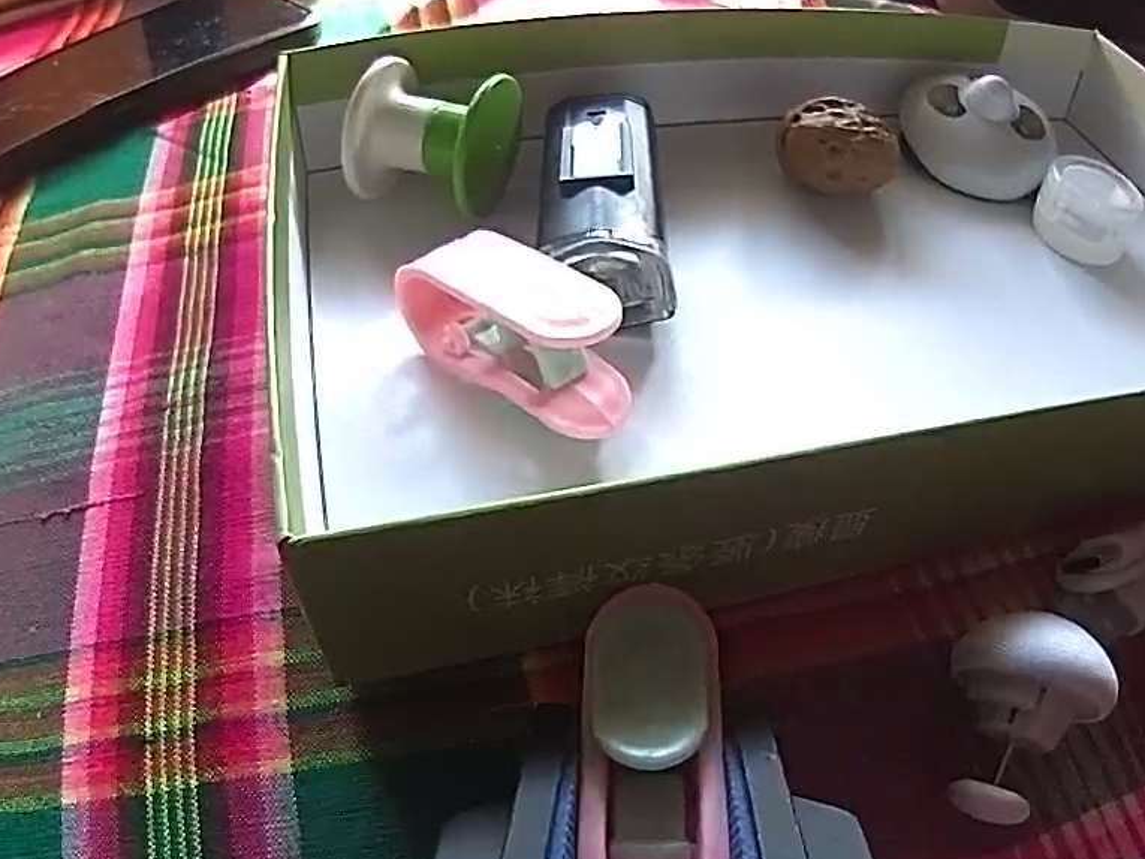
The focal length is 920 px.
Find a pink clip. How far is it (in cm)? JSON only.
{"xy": [509, 321], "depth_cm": 14.4}
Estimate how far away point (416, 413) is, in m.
0.161
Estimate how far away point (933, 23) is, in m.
0.225
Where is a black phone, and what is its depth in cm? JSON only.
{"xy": [184, 51], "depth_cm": 23.7}
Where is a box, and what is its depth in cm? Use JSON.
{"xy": [874, 382], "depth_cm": 17.7}
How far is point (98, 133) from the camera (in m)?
0.220
